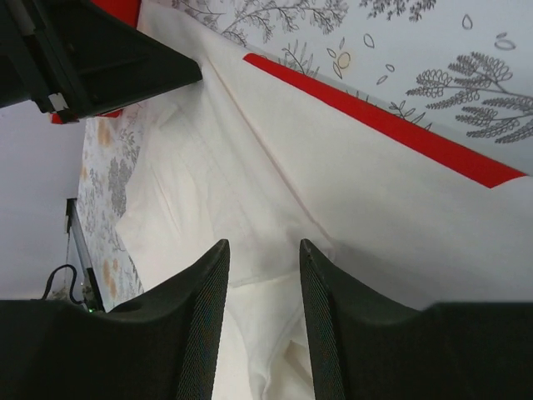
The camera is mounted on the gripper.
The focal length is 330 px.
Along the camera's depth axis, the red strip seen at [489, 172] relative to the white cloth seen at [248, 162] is closer.
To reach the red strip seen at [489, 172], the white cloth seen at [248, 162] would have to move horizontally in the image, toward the right.
